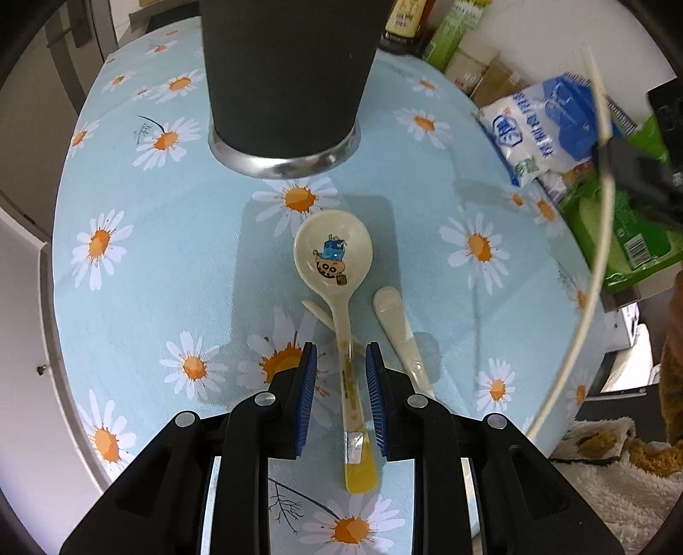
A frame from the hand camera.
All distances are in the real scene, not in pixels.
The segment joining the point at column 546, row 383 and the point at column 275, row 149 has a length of 26.5cm.
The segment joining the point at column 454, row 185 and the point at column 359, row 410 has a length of 18.1cm.
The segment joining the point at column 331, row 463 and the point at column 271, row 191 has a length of 16.5cm.
